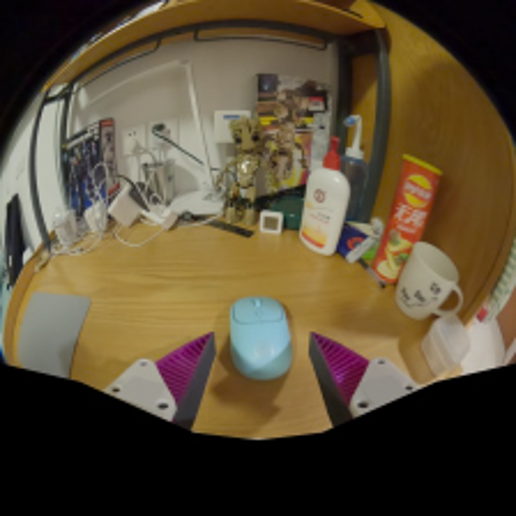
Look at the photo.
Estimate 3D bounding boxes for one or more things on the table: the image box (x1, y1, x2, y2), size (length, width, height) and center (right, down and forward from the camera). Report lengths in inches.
light blue computer mouse: [230, 297, 293, 380]; [3.9, 2.4, 1.0]; [0.1, 3.4, 8.2] in

